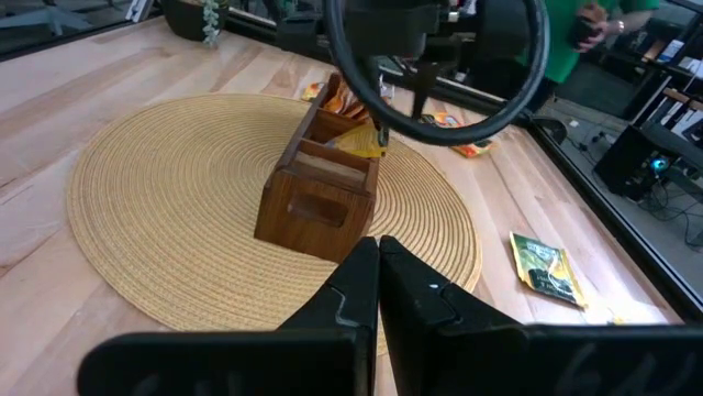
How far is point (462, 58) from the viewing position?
0.260 m

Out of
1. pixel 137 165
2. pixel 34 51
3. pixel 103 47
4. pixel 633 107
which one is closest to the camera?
pixel 137 165

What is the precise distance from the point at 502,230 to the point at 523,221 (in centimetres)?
4.7

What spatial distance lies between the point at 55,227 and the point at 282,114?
0.898 feet

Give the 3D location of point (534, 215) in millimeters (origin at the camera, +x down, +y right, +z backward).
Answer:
(23, 228, -438)

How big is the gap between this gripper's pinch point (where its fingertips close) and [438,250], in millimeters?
224

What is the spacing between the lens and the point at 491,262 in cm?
33.1

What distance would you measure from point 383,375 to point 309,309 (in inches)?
6.75

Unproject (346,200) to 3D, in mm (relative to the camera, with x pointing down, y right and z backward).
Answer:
(3, -2, -243)

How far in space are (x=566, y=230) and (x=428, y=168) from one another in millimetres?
181

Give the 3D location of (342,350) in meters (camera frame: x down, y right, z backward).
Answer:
(0.015, -0.001, -0.035)

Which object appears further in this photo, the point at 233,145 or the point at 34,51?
the point at 34,51

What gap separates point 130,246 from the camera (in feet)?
0.752

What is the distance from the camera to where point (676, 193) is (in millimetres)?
3066

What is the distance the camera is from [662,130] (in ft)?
10.179

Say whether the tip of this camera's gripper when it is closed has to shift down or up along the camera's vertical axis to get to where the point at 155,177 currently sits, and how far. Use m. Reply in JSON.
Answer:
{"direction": "up", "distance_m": 0.034}

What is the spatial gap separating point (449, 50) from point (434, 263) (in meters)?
0.170

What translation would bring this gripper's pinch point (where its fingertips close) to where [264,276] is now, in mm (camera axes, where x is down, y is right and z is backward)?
(36, -69, -133)

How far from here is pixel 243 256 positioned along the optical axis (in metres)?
0.250

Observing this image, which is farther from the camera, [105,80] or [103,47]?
[103,47]

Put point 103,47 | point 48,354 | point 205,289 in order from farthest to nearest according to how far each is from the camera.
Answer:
point 103,47, point 205,289, point 48,354

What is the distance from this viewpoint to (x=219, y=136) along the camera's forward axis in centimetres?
36.4

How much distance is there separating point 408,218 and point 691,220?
3.751 m

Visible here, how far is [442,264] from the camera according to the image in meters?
0.306

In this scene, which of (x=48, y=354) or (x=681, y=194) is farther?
(x=681, y=194)

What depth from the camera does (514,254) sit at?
1.142 feet

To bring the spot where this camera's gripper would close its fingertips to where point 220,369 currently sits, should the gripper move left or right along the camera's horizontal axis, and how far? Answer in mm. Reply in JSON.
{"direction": "left", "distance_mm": 24}
